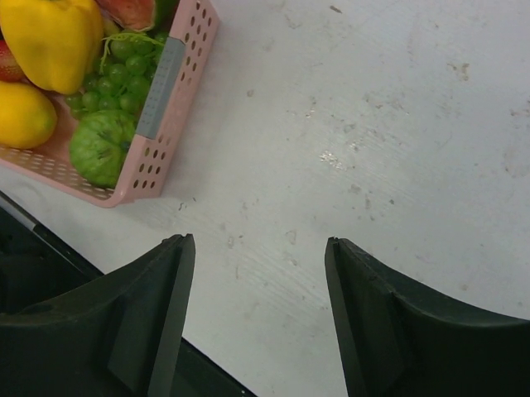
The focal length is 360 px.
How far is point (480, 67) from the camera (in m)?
0.305
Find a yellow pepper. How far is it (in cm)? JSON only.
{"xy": [52, 28], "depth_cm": 29.2}
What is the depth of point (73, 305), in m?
0.075
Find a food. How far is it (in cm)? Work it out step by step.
Position in the image: (11, 112)
Opposite edges: (2, 144), (18, 83)
Apparent size = sqrt((18 - 2)^2 + (144 - 83)^2) = 63 px
True size ≈ 6.1 cm
Distance = focal length * true size / apparent size = 360 * 6.1 / 63 = 34.9 cm
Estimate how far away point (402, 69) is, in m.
0.319
